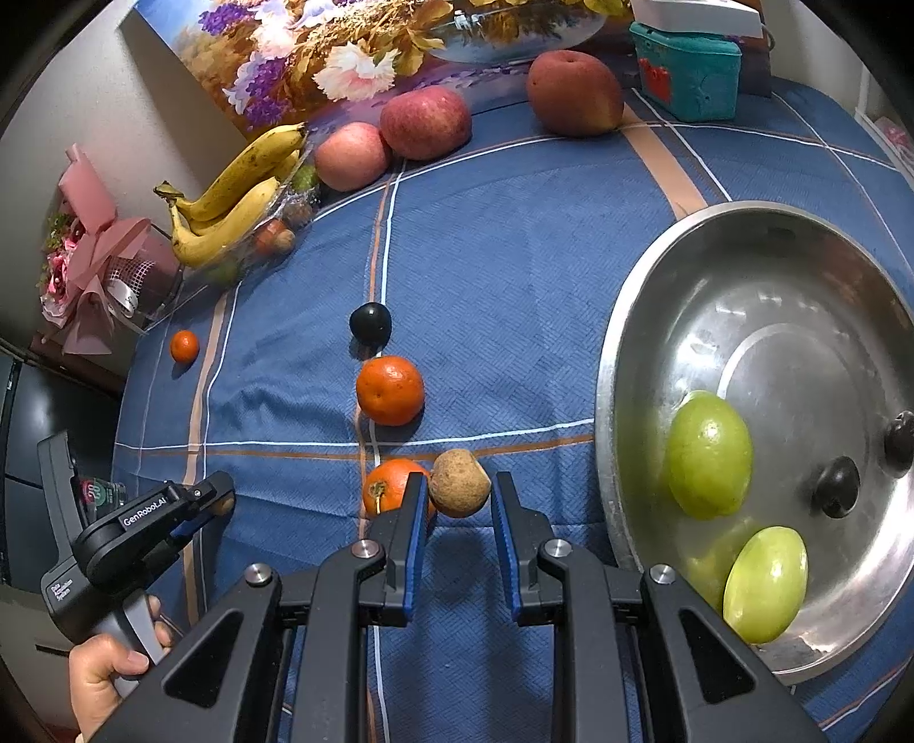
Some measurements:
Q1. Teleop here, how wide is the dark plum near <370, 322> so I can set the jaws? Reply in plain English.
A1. That'd be about 2.6 centimeters.

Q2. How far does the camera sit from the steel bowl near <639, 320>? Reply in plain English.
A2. Somewhere near 13.3 centimeters.

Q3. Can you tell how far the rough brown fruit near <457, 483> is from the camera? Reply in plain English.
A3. 12.0 centimeters from the camera.

